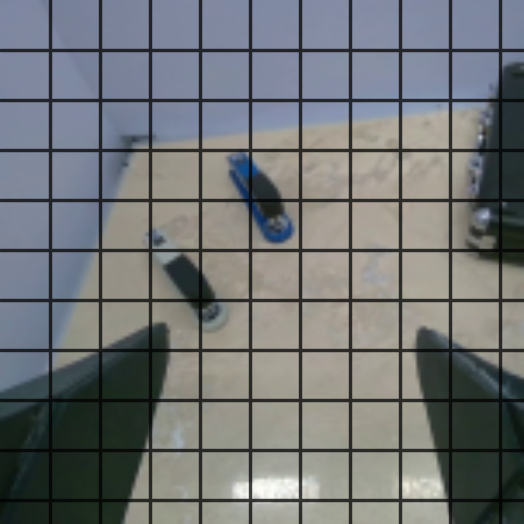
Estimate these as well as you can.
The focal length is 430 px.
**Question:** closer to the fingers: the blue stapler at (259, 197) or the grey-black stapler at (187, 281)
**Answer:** The grey-black stapler

